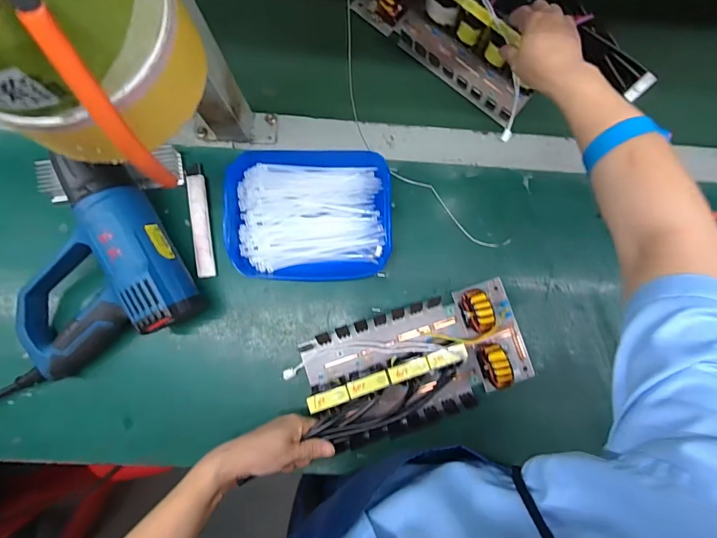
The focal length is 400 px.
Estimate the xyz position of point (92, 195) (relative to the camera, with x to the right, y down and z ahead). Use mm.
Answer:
(-269, -74, 429)

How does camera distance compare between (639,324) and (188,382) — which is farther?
(188,382)

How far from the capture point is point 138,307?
0.43m

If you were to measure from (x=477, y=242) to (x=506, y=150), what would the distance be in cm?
13.0

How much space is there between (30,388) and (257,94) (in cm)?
44.2

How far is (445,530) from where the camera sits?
0.22 m

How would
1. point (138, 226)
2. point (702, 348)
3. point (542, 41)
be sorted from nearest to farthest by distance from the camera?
1. point (702, 348)
2. point (542, 41)
3. point (138, 226)

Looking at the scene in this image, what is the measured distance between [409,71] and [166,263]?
1.290ft

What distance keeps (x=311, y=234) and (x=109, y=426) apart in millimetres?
328

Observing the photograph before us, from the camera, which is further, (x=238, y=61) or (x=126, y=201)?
(x=238, y=61)

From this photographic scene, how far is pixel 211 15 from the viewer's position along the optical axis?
48.6 centimetres

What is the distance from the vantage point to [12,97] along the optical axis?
0.660ft

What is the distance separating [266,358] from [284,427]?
11.2 centimetres

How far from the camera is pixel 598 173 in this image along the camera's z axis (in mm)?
333

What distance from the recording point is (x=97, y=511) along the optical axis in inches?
42.96

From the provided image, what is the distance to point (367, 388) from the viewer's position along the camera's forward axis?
432mm

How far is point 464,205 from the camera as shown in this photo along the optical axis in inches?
20.61

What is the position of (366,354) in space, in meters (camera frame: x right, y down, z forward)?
(0.010, 0.104, 0.483)

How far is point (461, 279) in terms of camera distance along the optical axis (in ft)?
1.67

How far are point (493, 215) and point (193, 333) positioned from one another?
1.331 ft

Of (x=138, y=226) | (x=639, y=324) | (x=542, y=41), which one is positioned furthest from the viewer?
(x=138, y=226)

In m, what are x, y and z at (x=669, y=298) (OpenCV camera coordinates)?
(0.197, 0.018, 0.242)

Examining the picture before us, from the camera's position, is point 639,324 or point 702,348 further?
point 639,324
